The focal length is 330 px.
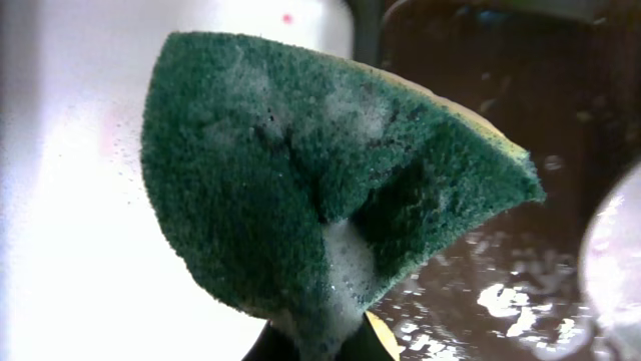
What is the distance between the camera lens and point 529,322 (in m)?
0.229

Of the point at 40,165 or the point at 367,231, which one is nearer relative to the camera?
the point at 367,231

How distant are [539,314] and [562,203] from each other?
3.18 inches

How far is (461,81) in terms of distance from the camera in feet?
0.684

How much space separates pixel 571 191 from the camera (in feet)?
0.744

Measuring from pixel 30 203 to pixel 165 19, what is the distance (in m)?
0.117

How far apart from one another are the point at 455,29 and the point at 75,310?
10.77 inches

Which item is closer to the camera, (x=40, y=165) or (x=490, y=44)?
(x=40, y=165)

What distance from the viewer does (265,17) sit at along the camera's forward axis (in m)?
0.176

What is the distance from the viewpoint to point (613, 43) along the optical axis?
22.4cm

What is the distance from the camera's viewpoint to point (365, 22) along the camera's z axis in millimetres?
182

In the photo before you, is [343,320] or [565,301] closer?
[343,320]

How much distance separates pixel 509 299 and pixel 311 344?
0.711 feet

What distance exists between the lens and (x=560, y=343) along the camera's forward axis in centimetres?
23.4

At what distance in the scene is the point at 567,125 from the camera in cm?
22.3

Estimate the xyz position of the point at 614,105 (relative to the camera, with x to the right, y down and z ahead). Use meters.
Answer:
(0.208, -0.053, 0.228)

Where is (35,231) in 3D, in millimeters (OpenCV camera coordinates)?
(-147, 26, 165)
